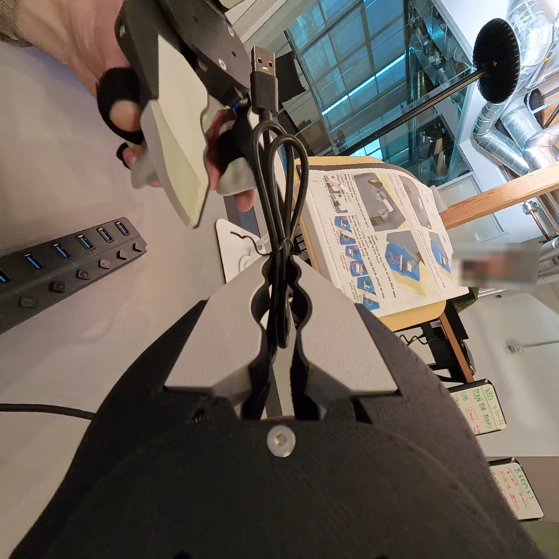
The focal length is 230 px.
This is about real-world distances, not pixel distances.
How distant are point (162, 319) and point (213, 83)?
9.66 inches

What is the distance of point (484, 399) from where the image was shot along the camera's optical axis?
1.10m

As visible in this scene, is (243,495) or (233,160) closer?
(243,495)

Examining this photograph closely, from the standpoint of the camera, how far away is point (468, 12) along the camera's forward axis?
2419 millimetres

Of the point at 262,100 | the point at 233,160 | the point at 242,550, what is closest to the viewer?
the point at 242,550

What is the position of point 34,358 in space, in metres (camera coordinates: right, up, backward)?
(-0.192, -0.062, -0.184)

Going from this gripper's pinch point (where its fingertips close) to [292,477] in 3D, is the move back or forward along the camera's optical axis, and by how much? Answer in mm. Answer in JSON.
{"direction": "back", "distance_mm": 108}

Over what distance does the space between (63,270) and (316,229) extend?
0.30 m

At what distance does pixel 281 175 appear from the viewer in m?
0.18

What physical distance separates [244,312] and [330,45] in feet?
21.39

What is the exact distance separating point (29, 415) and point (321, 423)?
23.6 cm

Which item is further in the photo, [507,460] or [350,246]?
[507,460]

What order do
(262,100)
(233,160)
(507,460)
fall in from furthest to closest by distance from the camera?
1. (507,460)
2. (233,160)
3. (262,100)

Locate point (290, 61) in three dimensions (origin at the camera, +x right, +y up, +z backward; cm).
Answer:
(5.6, 107.9, -116.3)

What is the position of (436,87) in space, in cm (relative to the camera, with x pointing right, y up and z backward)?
(275.9, 337.3, -412.7)

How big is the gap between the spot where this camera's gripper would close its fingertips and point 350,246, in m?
0.27

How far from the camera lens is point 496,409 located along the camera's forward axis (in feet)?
3.59

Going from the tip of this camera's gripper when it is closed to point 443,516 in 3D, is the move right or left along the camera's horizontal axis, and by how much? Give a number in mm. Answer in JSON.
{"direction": "right", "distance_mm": 28}

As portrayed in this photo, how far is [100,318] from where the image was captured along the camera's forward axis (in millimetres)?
232

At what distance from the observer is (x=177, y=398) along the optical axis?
0.06 metres

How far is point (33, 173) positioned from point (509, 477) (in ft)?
5.92

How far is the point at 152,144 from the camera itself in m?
0.11

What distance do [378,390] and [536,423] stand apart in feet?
16.45

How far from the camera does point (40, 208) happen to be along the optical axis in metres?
0.22

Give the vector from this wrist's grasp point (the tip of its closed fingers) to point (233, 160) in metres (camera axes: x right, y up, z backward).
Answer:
(-0.036, 0.078, -0.029)

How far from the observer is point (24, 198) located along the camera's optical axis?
213mm

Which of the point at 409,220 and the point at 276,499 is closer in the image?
the point at 276,499
